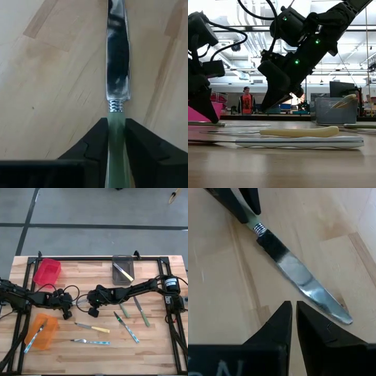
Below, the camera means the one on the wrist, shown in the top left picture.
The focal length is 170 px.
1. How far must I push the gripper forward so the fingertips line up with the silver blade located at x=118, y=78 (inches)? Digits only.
0.7
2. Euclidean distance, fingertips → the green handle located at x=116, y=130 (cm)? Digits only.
0.4
